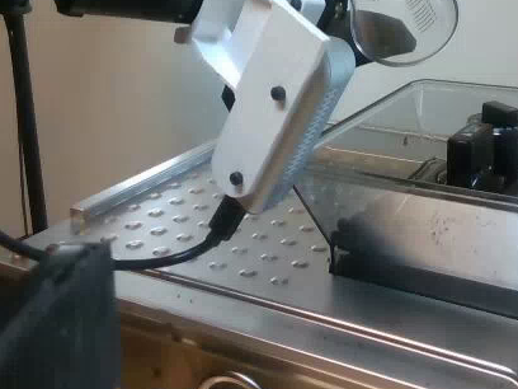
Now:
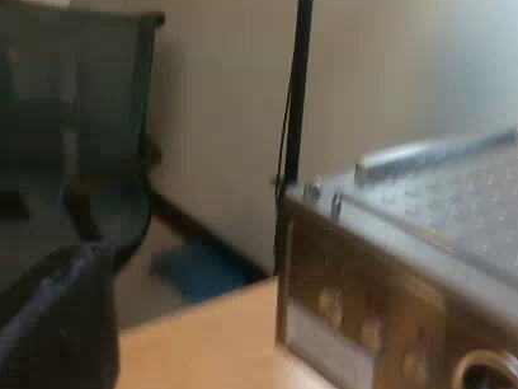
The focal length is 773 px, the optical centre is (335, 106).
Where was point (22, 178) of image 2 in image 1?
out of view
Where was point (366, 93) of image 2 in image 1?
[107, 124]
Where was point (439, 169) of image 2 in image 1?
[163, 192]
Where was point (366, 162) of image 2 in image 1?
[81, 204]
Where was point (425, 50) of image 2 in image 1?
[160, 69]
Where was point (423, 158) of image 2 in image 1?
[145, 184]
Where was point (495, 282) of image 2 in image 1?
[222, 295]
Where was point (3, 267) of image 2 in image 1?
out of view
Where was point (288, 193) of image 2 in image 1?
out of view
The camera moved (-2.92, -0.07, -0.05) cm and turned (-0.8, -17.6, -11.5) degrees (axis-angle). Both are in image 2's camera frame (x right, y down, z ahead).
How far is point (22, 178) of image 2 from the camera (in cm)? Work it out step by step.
Match in image 1: out of view, so can't triangulate
Estimated depth ≈ 170.5 cm
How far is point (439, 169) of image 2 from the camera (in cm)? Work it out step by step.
Match in image 1: (163, 192)
Lens distortion: small
Corrected for the turn = (163, 192) rotated by (0.8, 17.6, 11.5) degrees = (390, 168)
Shift in x = 390 - 439 = -49 px
Pixels from centre = 390 - 335 = 55 px
Depth = (focal length * move right - pixels from centre * move ahead) / shift = (773 * (-2.92) - 55 * (-0.05)) / (-49) = (-2257.16 - (-2.75)) / (-49) = -2254.41 / (-49) = 46.0 cm
